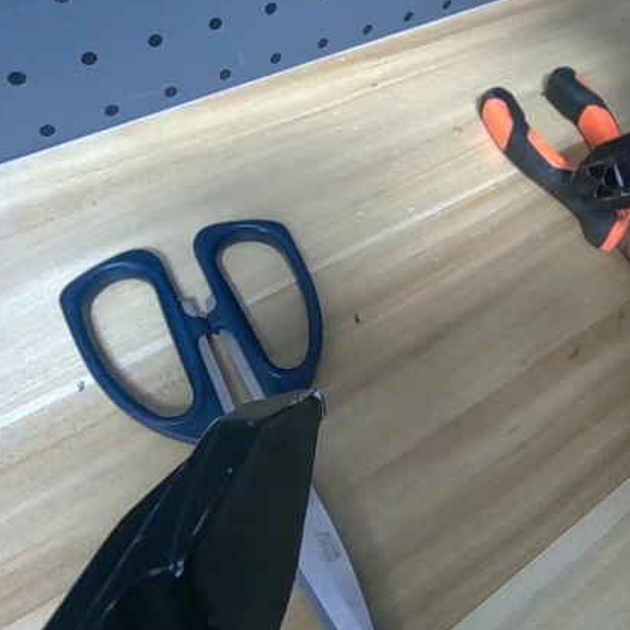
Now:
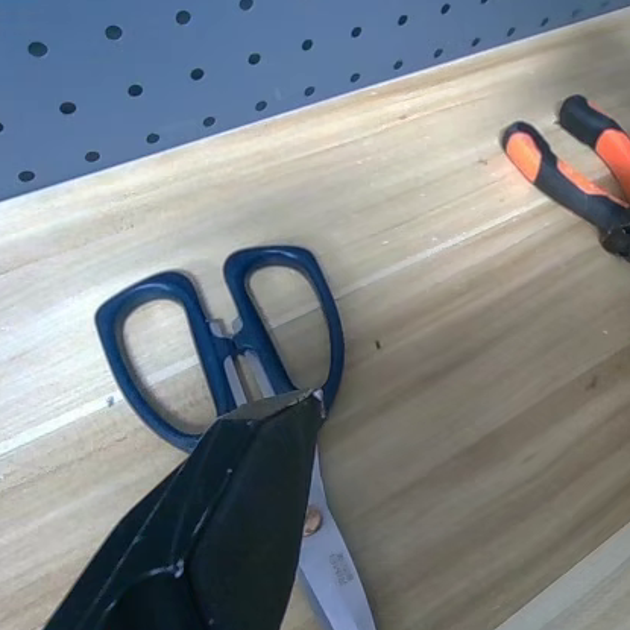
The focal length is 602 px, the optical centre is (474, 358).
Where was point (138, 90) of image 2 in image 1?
[92, 58]
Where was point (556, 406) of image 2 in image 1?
[540, 375]
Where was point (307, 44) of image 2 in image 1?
[270, 8]
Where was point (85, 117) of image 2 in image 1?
[40, 89]
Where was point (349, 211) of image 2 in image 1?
[322, 183]
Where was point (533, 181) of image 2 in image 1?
[504, 150]
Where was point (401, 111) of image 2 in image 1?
[372, 78]
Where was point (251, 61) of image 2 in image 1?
[212, 26]
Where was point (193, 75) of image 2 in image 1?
[151, 41]
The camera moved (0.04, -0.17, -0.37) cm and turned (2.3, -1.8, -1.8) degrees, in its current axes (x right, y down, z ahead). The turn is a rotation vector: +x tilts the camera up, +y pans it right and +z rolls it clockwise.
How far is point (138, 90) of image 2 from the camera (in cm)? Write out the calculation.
In image 1: (92, 58)
Lens distortion: too large to triangulate
Depth ≈ 23.4 cm
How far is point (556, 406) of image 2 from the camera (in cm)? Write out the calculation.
In image 1: (540, 375)
Lens distortion: small
Without the rotation = (540, 375) rotated by (-2.3, 1.8, 1.8) degrees = (558, 402)
Shift in y = 402 - 406 = -4 px, too small to triangulate
Depth ≈ 26.4 cm
